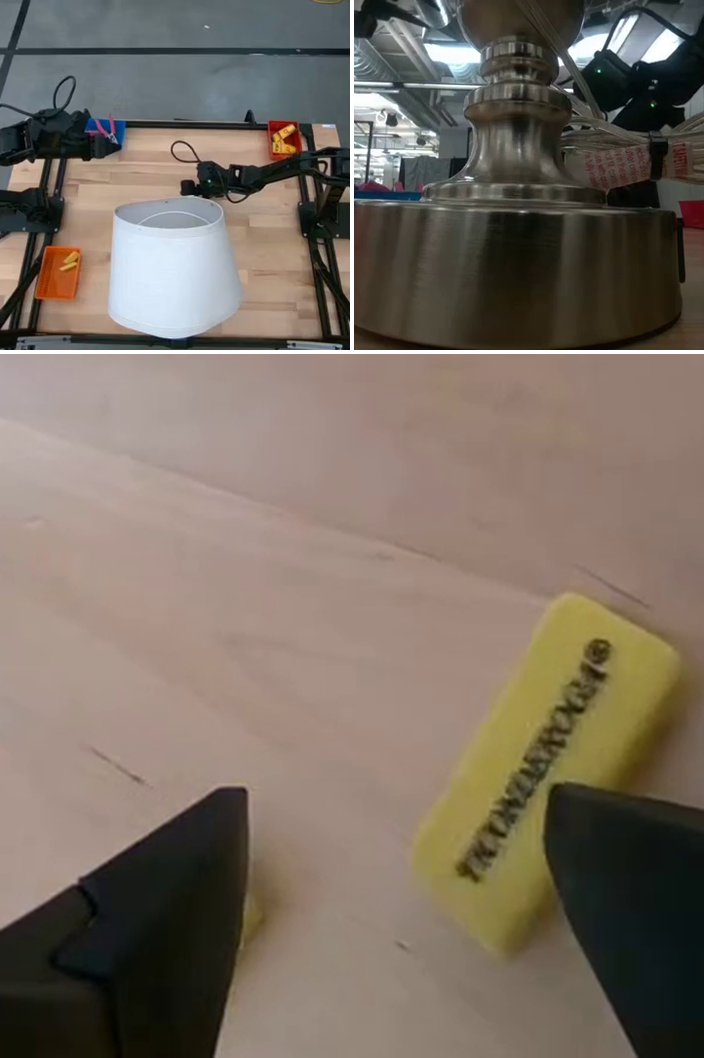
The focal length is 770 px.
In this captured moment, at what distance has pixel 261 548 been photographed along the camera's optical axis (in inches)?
6.38

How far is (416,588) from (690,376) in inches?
2.11

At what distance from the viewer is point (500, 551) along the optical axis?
0.422 feet

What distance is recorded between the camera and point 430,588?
0.449ft

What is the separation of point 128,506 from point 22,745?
0.261 feet

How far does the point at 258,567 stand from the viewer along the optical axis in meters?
0.163

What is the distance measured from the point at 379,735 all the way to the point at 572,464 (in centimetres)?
5.8

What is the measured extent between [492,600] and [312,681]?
4.1 cm

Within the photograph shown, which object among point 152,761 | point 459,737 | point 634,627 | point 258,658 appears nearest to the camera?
point 634,627

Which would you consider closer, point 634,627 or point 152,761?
point 634,627

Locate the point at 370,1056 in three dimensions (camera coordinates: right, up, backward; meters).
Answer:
(0.003, -0.066, -0.146)

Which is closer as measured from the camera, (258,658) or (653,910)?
(653,910)

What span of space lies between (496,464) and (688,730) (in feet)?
0.175

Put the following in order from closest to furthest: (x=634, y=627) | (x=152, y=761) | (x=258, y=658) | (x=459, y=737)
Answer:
1. (x=634, y=627)
2. (x=459, y=737)
3. (x=258, y=658)
4. (x=152, y=761)

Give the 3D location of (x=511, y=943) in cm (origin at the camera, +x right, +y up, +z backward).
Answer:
(2.5, -3.7, -12.3)

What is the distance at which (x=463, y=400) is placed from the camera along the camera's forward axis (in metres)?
0.132

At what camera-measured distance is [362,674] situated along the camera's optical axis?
146 millimetres

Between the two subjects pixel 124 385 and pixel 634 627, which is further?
pixel 124 385

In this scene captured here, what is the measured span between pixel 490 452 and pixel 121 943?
3.93 inches

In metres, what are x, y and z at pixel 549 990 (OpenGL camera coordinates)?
(0.031, -0.045, -0.124)

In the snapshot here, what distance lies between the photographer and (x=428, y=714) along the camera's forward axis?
13.7cm

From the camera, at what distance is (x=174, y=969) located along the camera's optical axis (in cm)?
7.6

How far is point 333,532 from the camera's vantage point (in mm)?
150
